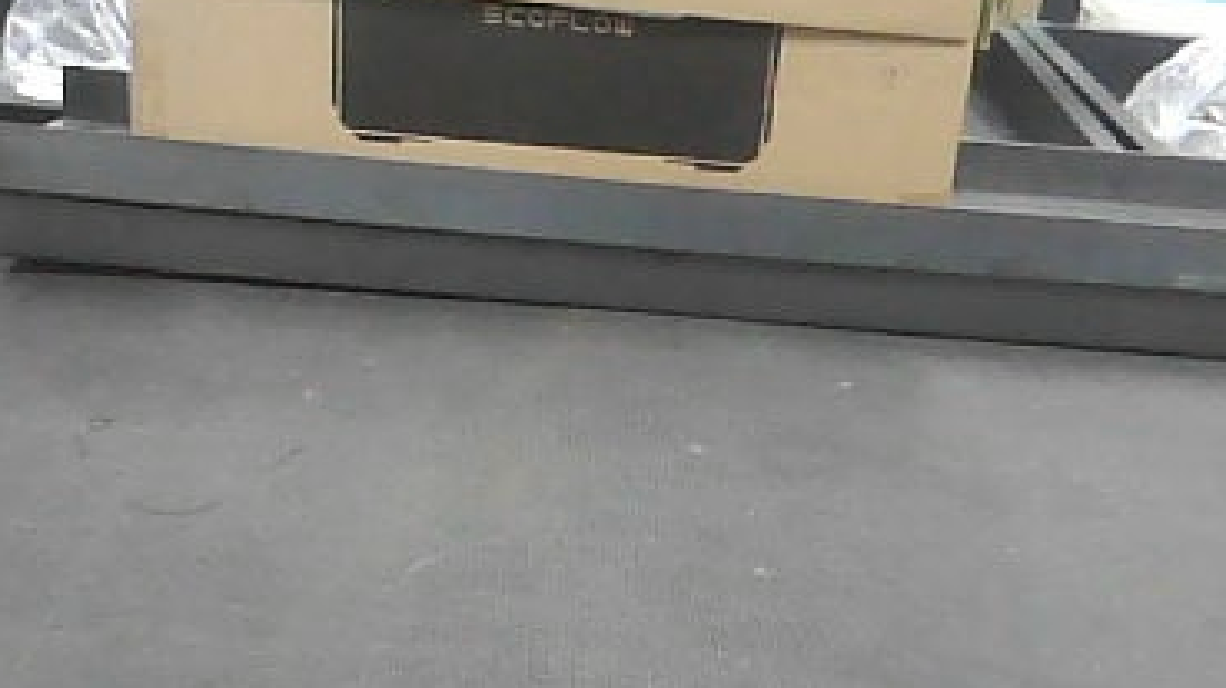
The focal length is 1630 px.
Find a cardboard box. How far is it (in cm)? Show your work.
Pixel: (270, 64)
Endpoints: (137, 51), (958, 126)
Size in pixels = √((958 − 137)² + (126 − 51)²) = 824 px
True size ≈ 45.1 cm
Depth = focal length × true size / size in pixels = 1630 × 45.1 / 824 = 89.2 cm
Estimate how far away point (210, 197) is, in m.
0.896
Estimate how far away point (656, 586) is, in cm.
69.0
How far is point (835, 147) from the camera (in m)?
0.912
